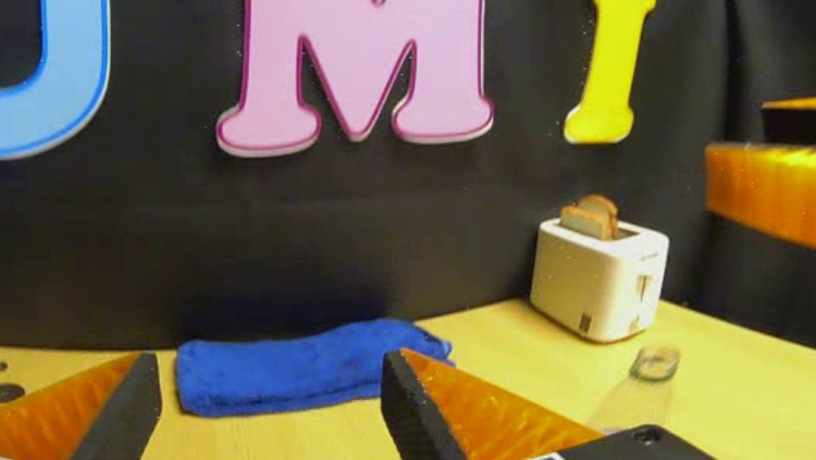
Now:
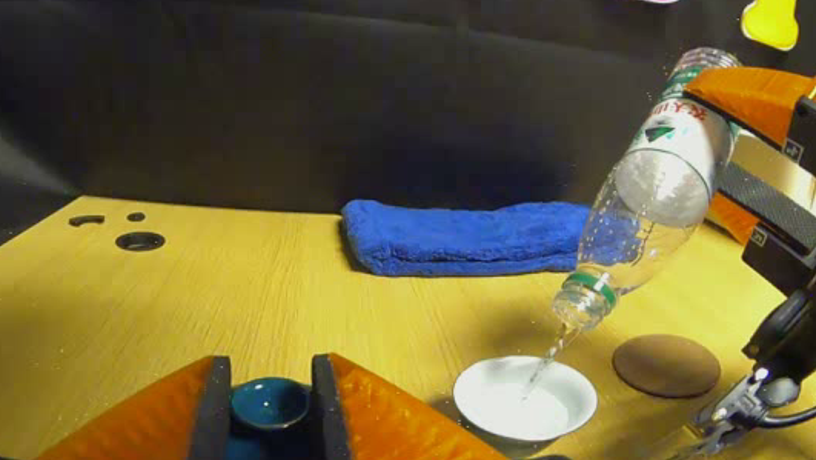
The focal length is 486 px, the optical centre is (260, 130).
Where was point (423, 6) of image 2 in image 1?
[215, 190]
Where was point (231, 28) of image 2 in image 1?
[40, 216]
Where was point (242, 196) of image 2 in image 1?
[85, 342]
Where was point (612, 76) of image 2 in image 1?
[419, 209]
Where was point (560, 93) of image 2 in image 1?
[361, 237]
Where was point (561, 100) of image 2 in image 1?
[364, 243]
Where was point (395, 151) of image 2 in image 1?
[210, 302]
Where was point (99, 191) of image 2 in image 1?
out of view
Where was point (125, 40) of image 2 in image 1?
out of view
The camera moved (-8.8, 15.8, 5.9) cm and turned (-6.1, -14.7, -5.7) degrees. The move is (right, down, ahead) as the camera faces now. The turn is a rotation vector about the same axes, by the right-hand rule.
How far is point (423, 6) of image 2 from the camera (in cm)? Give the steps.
Match in image 1: (215, 190)
Lens distortion: too large to triangulate
Depth ≈ 47.2 cm
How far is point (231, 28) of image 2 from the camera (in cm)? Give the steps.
Match in image 1: (40, 216)
Lens distortion: too large to triangulate
Depth ≈ 50.1 cm
